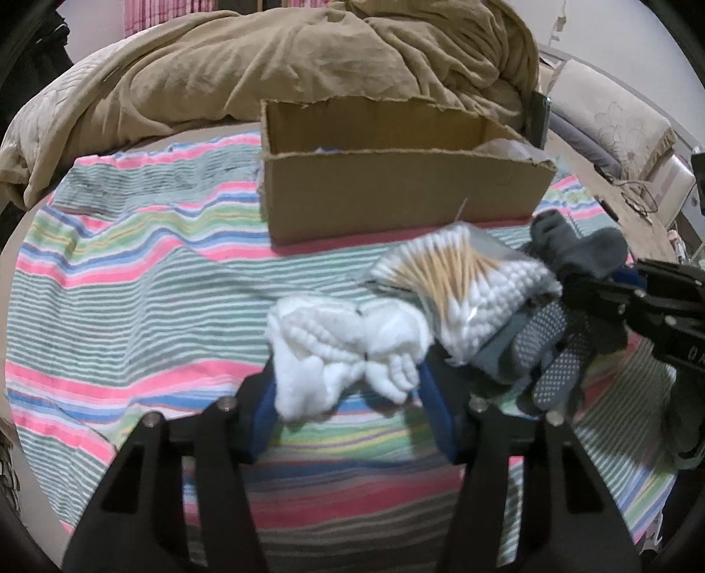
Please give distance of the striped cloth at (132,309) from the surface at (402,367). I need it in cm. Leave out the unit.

17.5

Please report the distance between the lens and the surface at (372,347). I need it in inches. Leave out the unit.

4.2

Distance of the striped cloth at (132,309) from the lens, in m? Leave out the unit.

0.140

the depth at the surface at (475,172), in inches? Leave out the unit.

6.3

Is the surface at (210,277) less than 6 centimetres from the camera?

No

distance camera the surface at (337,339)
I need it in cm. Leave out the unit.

10.5

